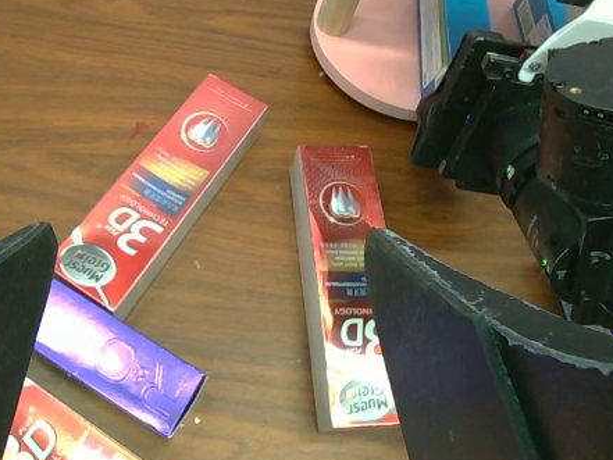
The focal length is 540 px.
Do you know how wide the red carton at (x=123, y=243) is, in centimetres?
About 5.9cm, judging by the image.
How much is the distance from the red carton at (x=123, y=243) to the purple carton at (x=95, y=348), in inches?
About 2.7in.
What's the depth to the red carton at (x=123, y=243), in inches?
Close to 14.0in.
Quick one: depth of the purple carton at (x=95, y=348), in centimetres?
The purple carton at (x=95, y=348) sits about 31.4cm away.
